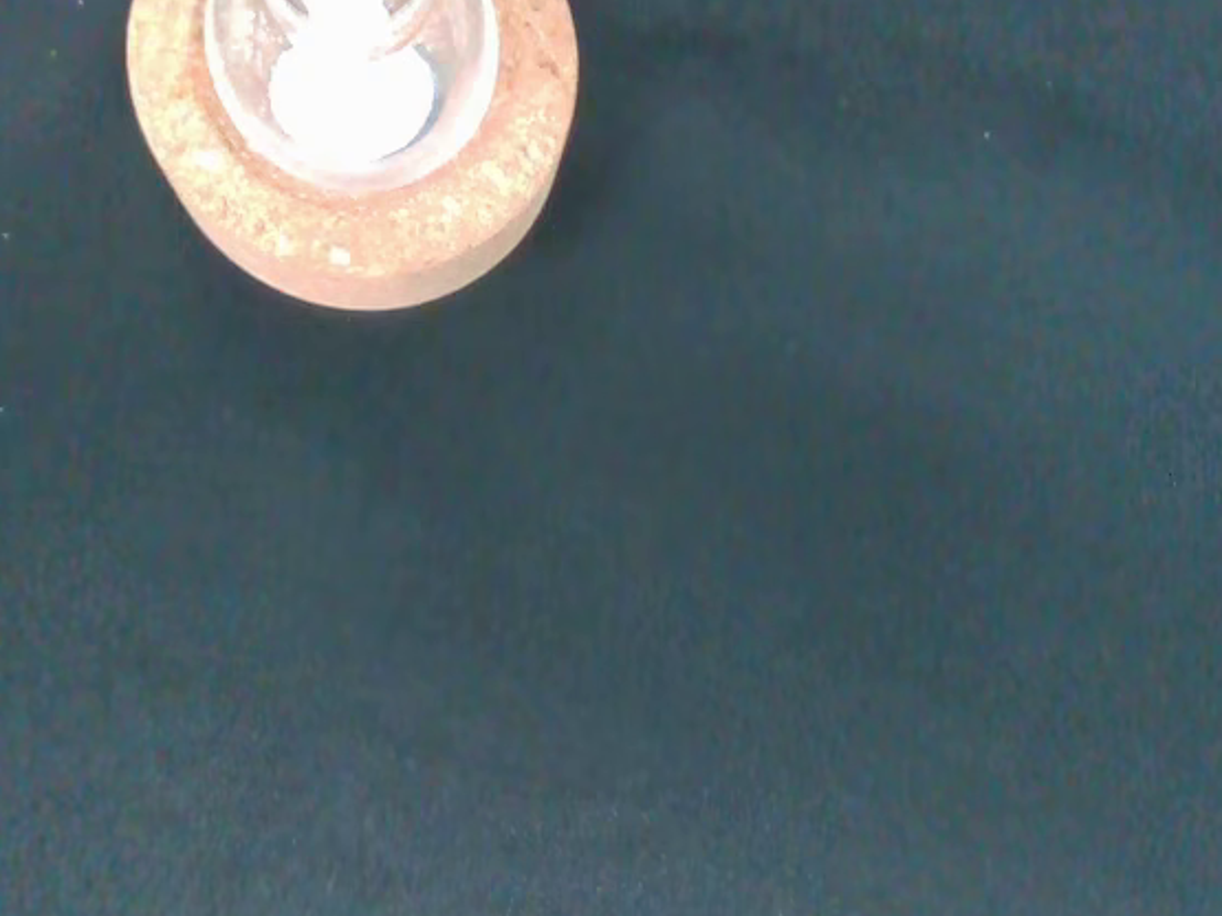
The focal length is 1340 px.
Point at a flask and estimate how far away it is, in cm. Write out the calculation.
Position in the image: (357, 40)
Endpoints: (210, 68), (496, 68)
Apparent size = 496 − 210 = 286 px
True size ≈ 4.8 cm
Depth = focal length × true size ÷ apparent size = 1340 × 4.8 ÷ 286 = 22.5 cm
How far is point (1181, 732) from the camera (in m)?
0.269
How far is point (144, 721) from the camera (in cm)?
24.8
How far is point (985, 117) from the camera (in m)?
0.279
